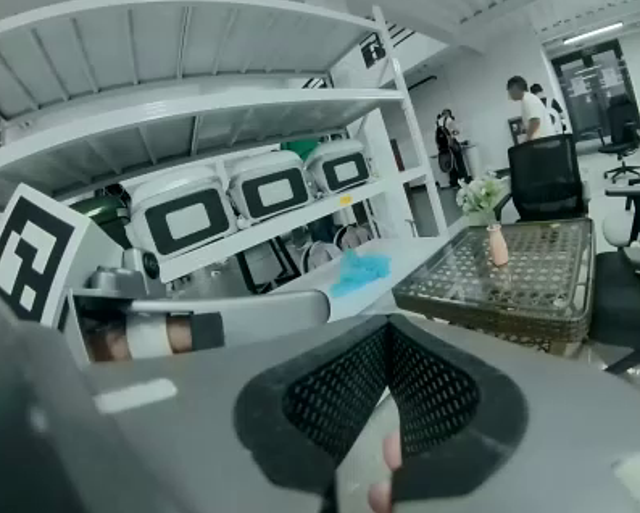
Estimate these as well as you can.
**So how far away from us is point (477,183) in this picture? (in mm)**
666

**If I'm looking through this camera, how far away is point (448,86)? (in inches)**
135.1

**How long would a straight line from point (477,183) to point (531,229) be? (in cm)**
38.3

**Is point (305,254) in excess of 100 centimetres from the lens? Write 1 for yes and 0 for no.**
1

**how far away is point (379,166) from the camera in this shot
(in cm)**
149.0

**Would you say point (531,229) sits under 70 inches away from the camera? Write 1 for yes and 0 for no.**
1

